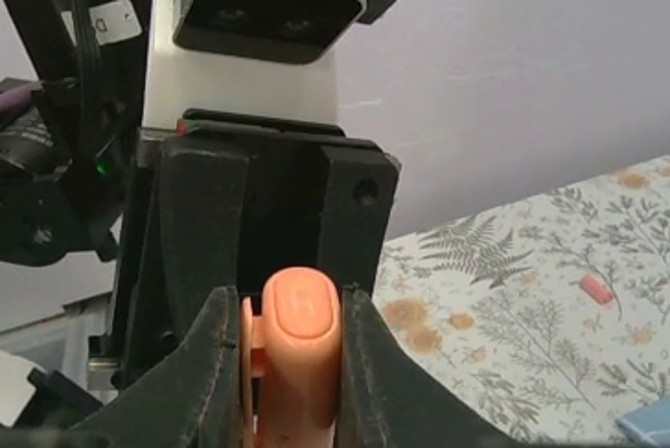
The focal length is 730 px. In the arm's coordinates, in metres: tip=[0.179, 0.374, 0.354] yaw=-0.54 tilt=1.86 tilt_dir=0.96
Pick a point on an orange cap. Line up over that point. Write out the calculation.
Orange cap: at (299, 377)
Where the gripper would land: below the picture
Error right in the picture ≈ 0.003 m
Error up in the picture ≈ -0.028 m (measured parallel to the ground, though from here the point appears above the landing spot)
Picture right, in the arm's axes = (cos(yaw), sin(yaw)) = (cos(-0.54), sin(-0.54)) = (0.858, -0.514)
Picture up, in the arm's axes = (-sin(yaw), cos(yaw)) = (0.514, 0.858)
Move = error right × picture right + error up × picture up = 0.003 × (0.858, -0.514) + (-0.028) × (0.514, 0.858) = (-0.012, -0.026) m
Goal = tip + move = (0.179, 0.374) + (-0.012, -0.026) = (0.167, 0.348) m
Length of the move = √((-0.012)² + (-0.026)²) = 0.029 m
Lined up before moving (within 0.02 m)? 0.029 ≥ 0.02, so no
